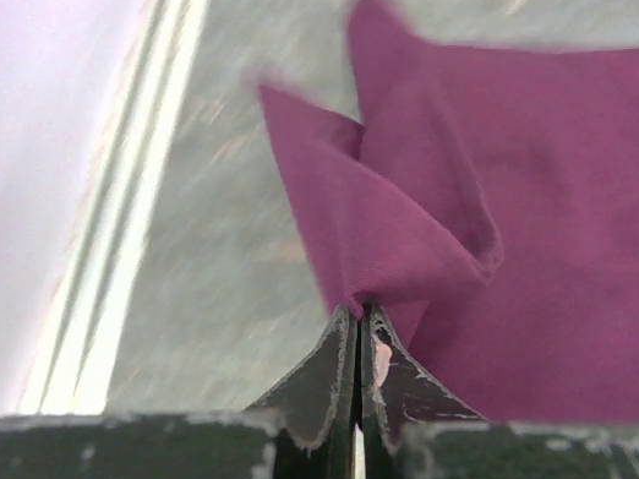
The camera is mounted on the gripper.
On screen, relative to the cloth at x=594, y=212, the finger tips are lower.
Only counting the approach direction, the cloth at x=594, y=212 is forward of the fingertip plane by 15.8 cm.
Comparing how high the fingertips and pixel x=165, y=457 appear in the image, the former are higher.
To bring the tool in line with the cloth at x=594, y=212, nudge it right.
